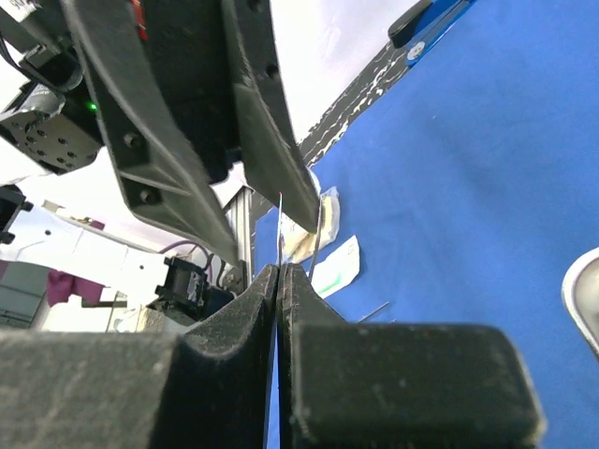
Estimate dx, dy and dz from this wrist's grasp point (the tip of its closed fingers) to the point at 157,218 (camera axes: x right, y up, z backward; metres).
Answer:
(-0.064, 0.022, -0.036)

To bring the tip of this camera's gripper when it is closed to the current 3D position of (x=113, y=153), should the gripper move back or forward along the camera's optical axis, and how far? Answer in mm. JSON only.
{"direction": "forward", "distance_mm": 23}

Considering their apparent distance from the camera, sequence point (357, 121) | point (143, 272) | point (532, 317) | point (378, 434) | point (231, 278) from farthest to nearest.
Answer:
point (231, 278) → point (357, 121) → point (143, 272) → point (532, 317) → point (378, 434)

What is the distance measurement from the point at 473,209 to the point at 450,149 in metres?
0.085

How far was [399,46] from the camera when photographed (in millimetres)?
502

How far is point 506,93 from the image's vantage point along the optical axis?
0.366 metres

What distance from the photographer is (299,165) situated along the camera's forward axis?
0.568 ft

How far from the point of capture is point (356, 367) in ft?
0.102

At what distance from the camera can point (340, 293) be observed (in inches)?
16.98

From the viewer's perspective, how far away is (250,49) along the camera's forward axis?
0.576 ft

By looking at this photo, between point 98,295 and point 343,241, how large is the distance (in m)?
0.893

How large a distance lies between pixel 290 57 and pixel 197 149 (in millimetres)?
513

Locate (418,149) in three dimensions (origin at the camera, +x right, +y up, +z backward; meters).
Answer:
(0.139, 0.093, -0.431)

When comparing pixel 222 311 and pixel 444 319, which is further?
pixel 444 319

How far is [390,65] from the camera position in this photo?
568mm

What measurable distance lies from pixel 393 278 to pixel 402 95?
10.40 inches

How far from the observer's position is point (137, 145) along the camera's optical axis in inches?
6.92

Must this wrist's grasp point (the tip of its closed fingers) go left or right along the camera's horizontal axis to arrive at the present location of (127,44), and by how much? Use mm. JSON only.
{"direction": "left", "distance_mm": 62}

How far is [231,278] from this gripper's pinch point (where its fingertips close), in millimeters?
545

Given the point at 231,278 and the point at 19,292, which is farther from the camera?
the point at 19,292

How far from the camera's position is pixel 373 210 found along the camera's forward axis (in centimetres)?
44.7

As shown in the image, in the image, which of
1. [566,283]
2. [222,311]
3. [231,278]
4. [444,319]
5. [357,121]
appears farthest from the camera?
[231,278]

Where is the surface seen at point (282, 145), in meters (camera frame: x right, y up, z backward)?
(-0.009, 0.039, -0.175)

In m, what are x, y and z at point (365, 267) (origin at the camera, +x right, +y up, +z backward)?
(0.074, -0.045, -0.417)

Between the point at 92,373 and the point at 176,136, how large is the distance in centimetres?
13.8

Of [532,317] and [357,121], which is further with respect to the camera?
[357,121]

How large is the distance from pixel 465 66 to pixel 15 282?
2.404m
